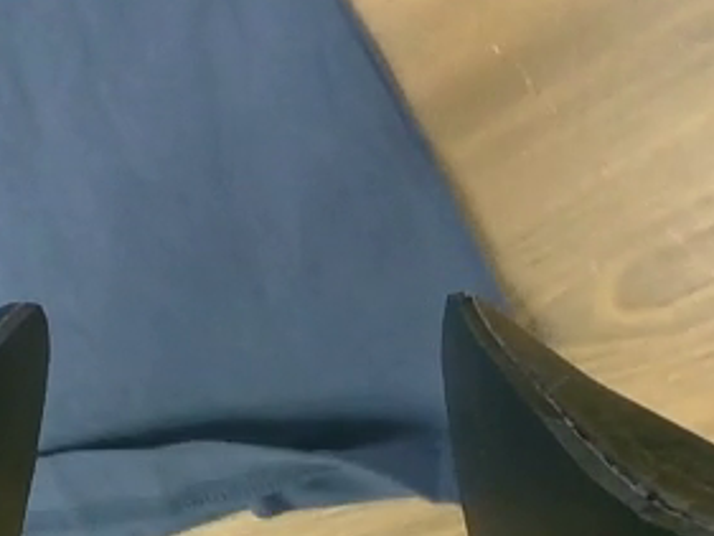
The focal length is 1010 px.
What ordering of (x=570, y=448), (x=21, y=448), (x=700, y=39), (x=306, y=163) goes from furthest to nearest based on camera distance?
(x=306, y=163), (x=700, y=39), (x=21, y=448), (x=570, y=448)

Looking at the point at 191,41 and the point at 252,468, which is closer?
the point at 191,41

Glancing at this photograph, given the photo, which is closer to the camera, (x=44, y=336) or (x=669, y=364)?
(x=44, y=336)

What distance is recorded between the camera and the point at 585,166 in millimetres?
245

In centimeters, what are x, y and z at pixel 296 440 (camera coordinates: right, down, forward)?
(-1.7, 4.6, 27.6)

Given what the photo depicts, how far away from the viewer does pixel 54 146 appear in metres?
0.261

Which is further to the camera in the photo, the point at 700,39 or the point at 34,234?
the point at 34,234

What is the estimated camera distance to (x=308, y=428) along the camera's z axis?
0.275 meters

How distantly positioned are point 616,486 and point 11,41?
0.218m

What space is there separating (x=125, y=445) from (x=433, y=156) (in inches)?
4.74

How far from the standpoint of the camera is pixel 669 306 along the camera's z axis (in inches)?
9.95

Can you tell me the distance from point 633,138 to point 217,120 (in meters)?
0.102

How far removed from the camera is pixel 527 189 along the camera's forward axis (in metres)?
0.249

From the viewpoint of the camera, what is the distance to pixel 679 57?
0.770 feet

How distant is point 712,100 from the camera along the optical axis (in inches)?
9.32

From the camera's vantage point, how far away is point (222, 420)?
27.8 centimetres

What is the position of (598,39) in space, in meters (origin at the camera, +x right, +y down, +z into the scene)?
(0.056, -0.054, 0.235)

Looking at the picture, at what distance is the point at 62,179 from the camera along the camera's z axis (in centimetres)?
26.3

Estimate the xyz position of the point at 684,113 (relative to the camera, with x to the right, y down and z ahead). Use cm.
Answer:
(7.6, -3.7, 23.8)

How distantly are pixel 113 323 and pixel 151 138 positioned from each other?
0.177ft

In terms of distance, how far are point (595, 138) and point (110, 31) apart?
0.405ft

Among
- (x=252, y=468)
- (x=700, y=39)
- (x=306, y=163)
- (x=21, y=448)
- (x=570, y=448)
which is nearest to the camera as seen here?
(x=570, y=448)

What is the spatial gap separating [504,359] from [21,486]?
66 millimetres
